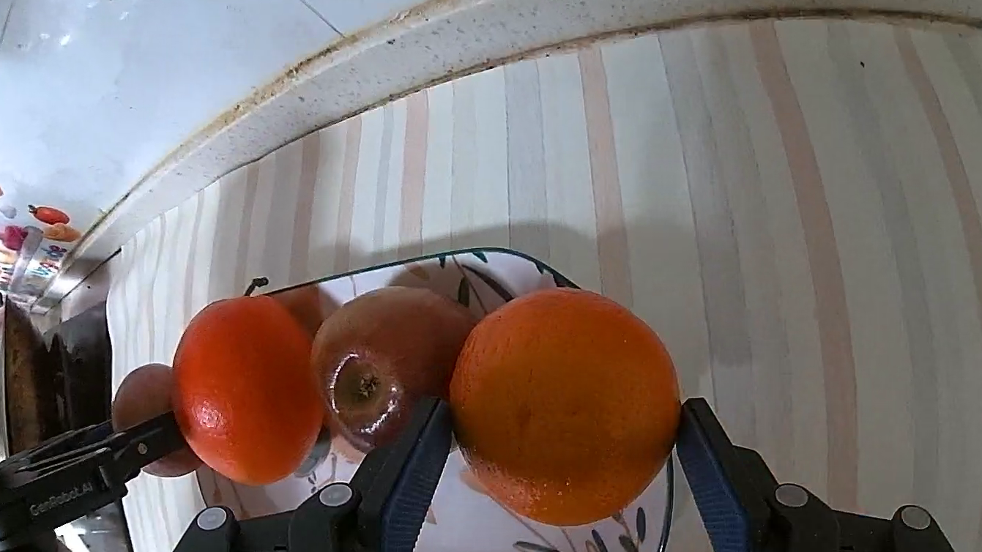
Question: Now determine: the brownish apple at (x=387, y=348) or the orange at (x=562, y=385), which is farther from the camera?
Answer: The brownish apple sits farther back.

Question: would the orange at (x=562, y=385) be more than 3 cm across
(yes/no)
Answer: yes

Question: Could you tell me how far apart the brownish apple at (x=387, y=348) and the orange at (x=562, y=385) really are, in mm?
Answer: Straight line: 62 mm.

